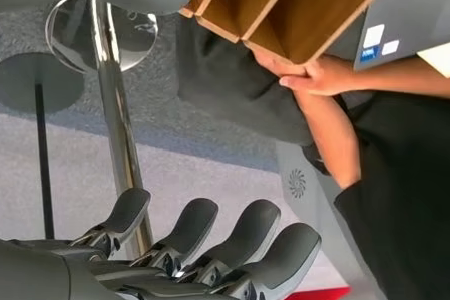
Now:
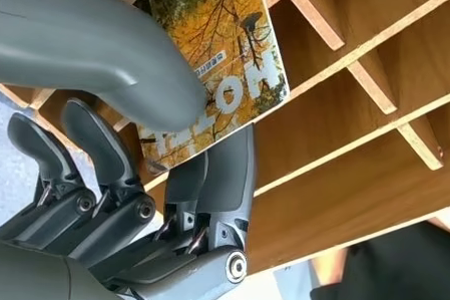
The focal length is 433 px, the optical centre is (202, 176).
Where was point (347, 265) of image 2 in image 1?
[363, 161]
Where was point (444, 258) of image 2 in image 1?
[449, 121]
